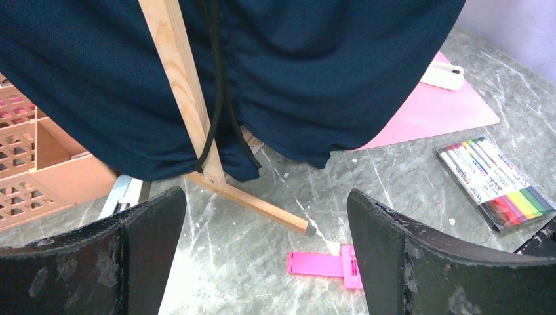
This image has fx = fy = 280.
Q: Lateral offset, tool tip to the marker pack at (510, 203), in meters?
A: 0.338 m to the right
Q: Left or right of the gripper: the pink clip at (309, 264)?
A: right
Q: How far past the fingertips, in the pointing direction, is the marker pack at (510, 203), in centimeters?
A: 12.6 cm
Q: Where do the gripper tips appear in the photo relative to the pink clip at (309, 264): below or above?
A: above
